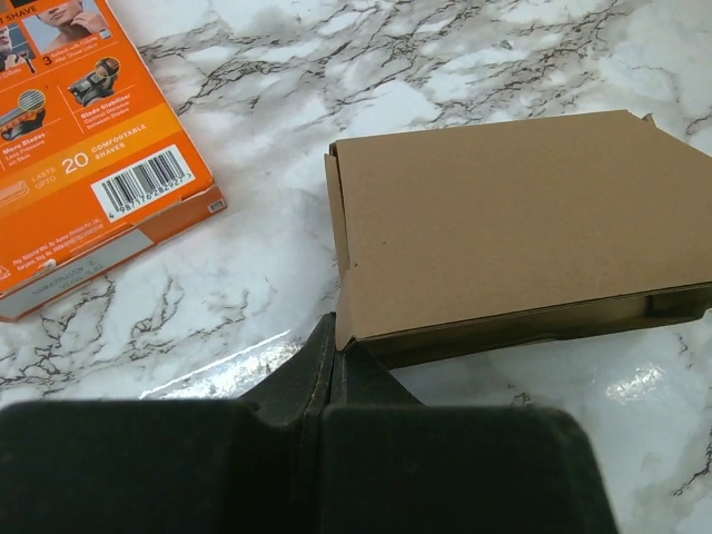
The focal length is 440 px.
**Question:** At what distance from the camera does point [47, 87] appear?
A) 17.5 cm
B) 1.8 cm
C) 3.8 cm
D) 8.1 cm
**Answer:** A)

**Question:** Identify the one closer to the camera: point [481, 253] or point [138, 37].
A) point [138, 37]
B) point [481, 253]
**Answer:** B)

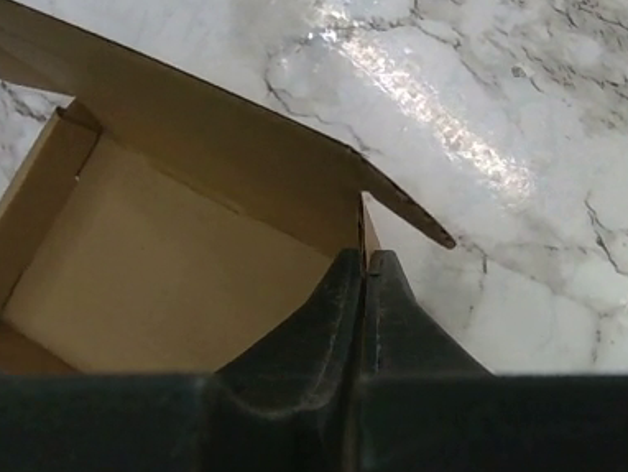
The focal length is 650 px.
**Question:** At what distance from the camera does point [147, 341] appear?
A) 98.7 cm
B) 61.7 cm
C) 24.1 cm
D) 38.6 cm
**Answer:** C)

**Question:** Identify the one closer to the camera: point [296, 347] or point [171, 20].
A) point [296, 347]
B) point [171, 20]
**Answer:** A)

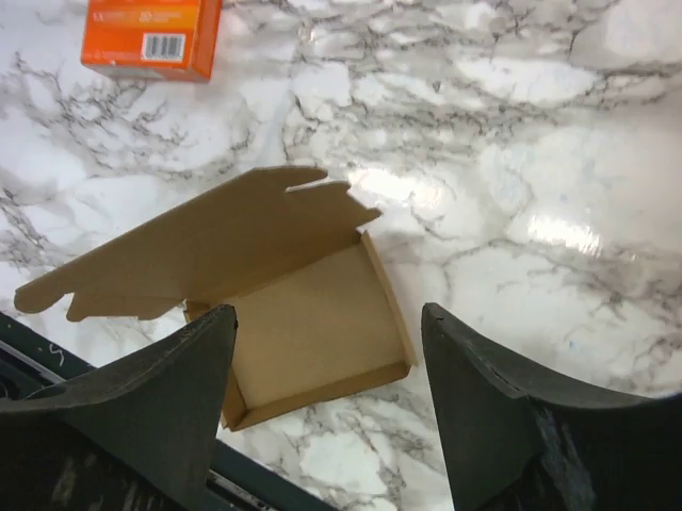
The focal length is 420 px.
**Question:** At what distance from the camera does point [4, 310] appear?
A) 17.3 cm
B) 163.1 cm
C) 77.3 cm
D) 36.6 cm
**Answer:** D)

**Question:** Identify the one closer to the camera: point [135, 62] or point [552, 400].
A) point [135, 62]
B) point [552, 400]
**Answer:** B)

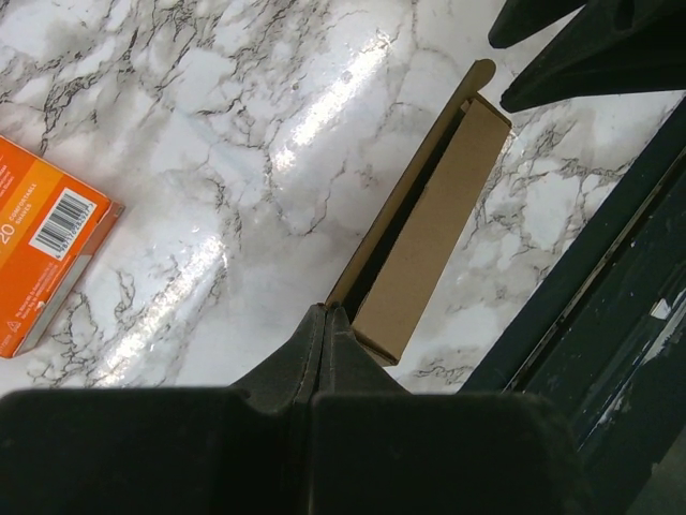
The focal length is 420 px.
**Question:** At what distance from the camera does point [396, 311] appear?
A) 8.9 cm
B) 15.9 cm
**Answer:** B)

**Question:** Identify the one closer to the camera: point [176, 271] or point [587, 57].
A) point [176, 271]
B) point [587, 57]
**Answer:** B)

